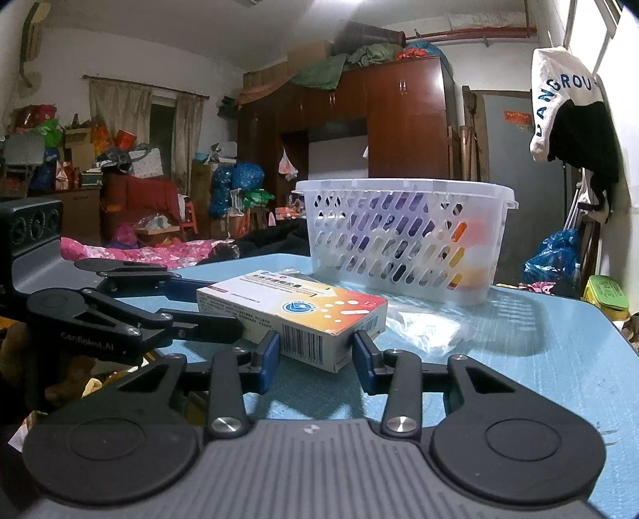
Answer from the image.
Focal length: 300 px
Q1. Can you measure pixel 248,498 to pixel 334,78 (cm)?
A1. 332.8 centimetres

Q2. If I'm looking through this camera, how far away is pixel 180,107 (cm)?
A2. 328.4 centimetres

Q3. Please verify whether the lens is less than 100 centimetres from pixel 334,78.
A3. no

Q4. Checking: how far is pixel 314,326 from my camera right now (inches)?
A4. 6.1 inches

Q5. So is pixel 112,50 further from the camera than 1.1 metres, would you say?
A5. yes

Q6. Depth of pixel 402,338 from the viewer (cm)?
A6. 22.4 centimetres

